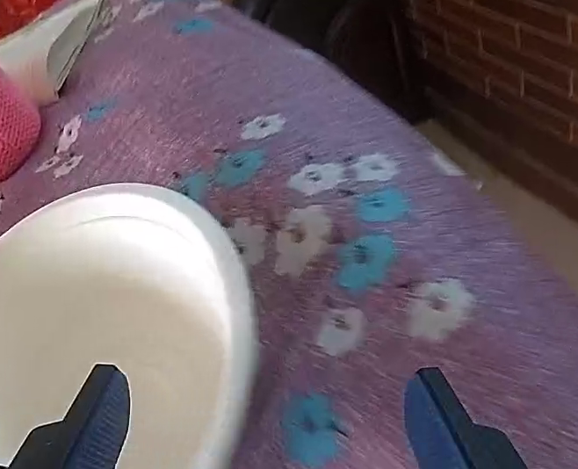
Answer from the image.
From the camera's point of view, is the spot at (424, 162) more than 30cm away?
no
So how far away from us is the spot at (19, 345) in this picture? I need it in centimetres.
19.4cm
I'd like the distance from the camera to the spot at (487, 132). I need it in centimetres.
108.6cm
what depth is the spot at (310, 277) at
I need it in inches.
7.5in
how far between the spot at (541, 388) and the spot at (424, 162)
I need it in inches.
4.0in
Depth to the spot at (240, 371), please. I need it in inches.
5.2in
